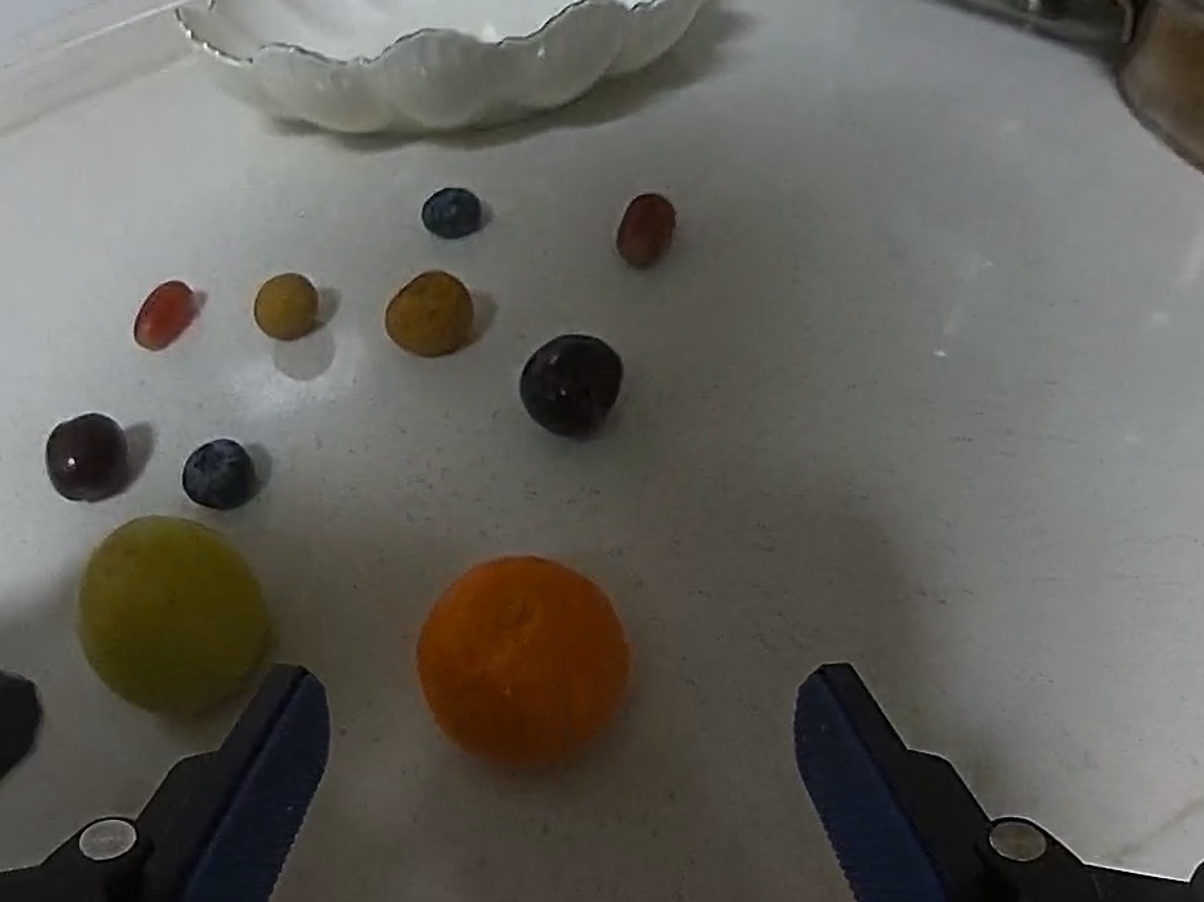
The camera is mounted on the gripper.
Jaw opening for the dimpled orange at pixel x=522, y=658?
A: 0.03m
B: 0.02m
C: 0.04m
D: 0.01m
C: 0.04m
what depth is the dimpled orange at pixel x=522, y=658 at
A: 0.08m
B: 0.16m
B: 0.16m
